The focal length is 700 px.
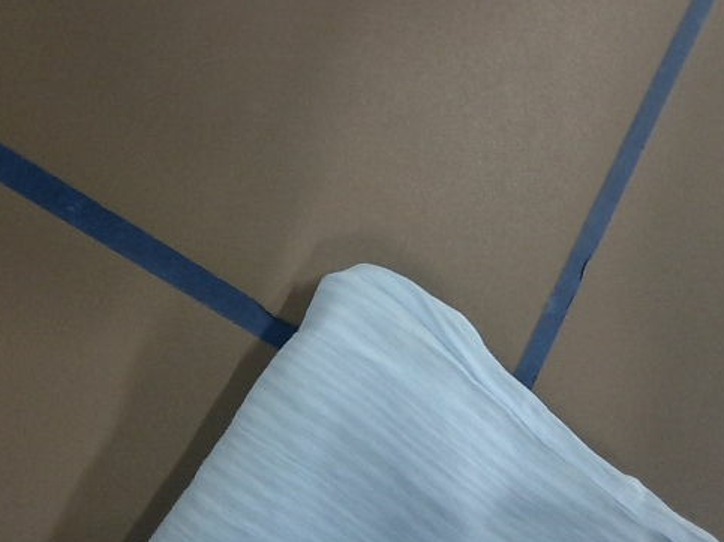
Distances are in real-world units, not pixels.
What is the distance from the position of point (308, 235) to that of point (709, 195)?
0.572 feet

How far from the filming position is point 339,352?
22.3 centimetres

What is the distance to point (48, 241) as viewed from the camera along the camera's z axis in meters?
0.200

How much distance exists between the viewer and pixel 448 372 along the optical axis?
23.9 cm

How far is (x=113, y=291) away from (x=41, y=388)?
1.35 inches

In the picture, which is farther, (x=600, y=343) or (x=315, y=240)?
(x=600, y=343)

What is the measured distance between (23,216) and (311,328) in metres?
0.092

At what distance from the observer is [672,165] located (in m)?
0.287

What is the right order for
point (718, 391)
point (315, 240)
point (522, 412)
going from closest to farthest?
1. point (315, 240)
2. point (522, 412)
3. point (718, 391)

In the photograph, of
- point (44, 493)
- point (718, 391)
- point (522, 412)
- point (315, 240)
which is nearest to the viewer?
point (44, 493)

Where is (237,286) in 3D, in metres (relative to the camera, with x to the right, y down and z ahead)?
(-0.040, 0.005, 0.220)

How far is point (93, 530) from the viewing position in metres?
0.204

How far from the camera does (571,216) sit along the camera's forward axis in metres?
0.266

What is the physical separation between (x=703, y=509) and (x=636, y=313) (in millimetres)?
85

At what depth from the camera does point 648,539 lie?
0.882 ft

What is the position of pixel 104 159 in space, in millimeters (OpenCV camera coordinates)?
(-78, -34, 206)

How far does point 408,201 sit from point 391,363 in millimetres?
56

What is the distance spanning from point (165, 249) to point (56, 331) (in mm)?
40

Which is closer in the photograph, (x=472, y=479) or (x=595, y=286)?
(x=472, y=479)

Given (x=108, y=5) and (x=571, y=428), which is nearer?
(x=108, y=5)

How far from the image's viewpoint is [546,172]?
262 millimetres

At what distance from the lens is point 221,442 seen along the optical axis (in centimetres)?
21.3

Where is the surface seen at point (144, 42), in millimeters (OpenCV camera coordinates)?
(-67, -71, 210)
